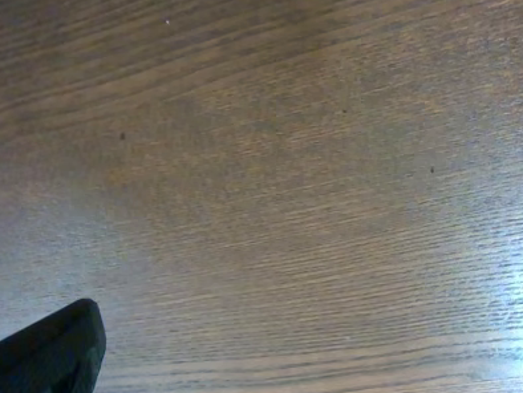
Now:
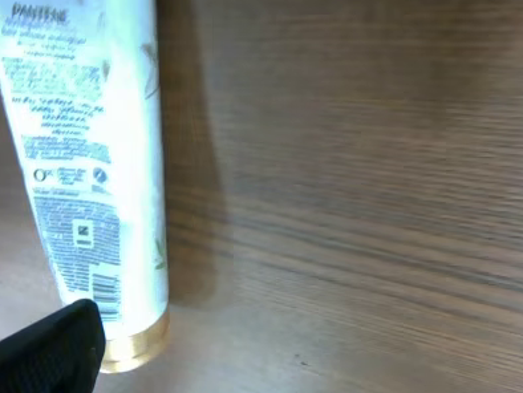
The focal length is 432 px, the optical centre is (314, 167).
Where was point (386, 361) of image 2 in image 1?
out of view
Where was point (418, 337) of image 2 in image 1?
out of view
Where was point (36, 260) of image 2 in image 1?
out of view
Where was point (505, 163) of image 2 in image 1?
hidden
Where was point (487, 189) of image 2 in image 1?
hidden
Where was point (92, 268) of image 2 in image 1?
out of view
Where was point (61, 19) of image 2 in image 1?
out of view
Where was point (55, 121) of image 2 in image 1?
out of view
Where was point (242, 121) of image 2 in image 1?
out of view
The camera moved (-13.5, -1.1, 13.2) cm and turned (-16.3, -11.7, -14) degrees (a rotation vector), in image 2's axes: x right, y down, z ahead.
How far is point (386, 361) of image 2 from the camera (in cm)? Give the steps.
In image 1: out of view, so can't triangulate
Estimated depth ≈ 19.9 cm
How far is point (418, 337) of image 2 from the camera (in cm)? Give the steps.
In image 1: out of view, so can't triangulate
Estimated depth ≈ 18.3 cm
